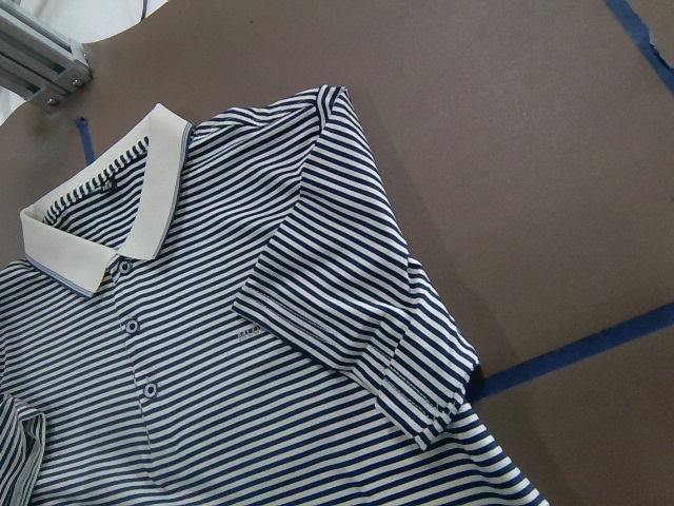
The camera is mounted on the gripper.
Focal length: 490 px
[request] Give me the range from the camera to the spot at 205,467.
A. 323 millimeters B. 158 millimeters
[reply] A. 323 millimeters
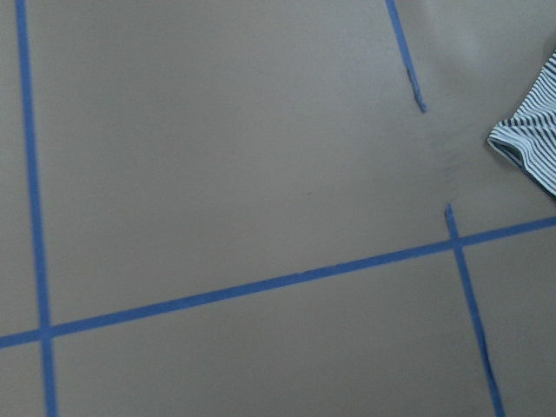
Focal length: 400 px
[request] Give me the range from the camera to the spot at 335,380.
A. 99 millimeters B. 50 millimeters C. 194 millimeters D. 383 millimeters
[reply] D. 383 millimeters
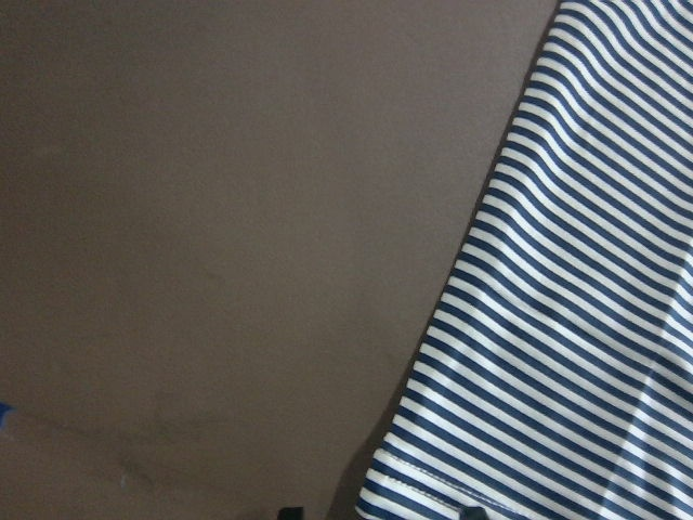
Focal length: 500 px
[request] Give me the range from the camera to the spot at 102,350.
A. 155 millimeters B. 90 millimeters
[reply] A. 155 millimeters
